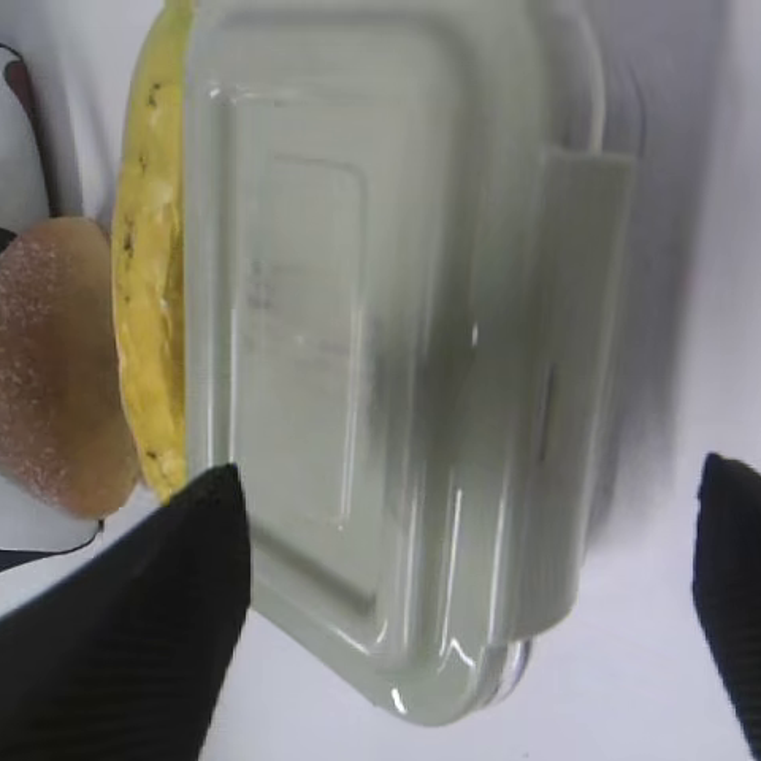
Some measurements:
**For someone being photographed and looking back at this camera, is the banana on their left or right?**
right

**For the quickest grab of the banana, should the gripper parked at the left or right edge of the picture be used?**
left

